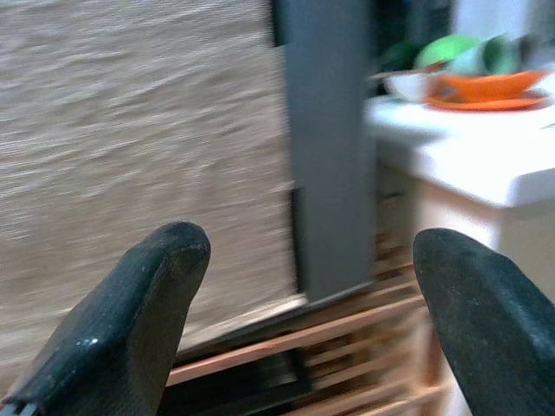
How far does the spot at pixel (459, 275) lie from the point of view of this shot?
Roughly 7.8 centimeters from the viewpoint.

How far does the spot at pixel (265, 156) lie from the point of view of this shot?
Roughly 31.7 centimeters from the viewpoint.

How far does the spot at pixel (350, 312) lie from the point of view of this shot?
Roughly 43.0 centimeters from the viewpoint.

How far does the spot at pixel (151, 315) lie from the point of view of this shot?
Roughly 6.6 centimeters from the viewpoint.

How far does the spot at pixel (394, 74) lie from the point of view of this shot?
Roughly 84.0 centimeters from the viewpoint.

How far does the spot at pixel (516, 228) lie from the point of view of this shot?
Roughly 40.4 centimeters from the viewpoint.

